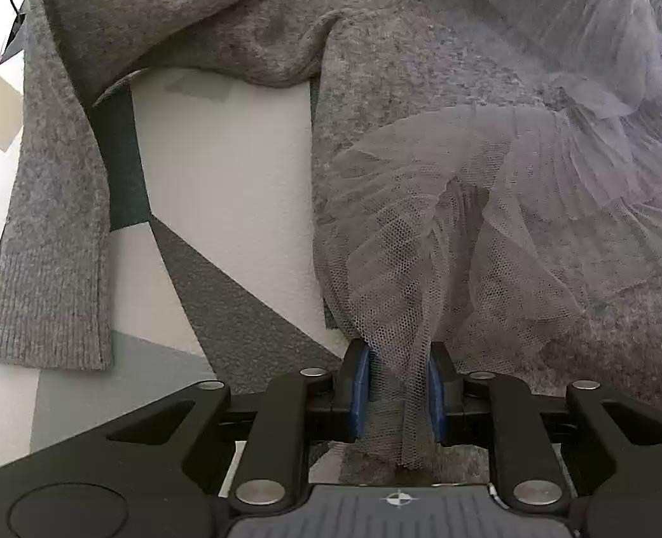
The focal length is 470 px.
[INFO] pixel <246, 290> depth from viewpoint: 193 millimetres.
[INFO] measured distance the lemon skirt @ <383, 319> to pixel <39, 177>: Not in the image.
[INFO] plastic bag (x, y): No plastic bag in view.
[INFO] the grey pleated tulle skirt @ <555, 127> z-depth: 176 millimetres.
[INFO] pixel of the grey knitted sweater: <523, 89>
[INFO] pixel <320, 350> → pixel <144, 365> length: 74 millimetres.
